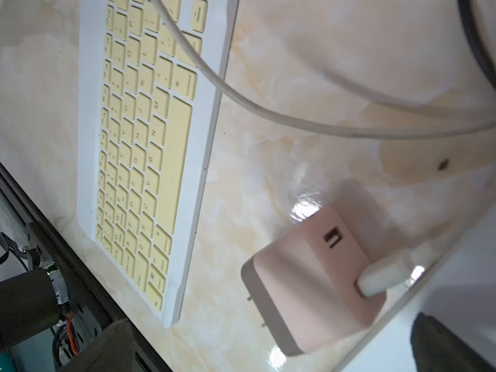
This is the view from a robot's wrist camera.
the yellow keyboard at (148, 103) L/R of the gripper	Left.
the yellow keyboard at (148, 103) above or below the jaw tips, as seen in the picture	Above.
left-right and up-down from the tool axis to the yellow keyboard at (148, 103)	0.080 m left; 0.041 m up.
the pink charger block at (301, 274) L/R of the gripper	Right.
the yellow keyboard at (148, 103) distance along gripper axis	0.123 m.
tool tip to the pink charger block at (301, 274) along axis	0.020 m.
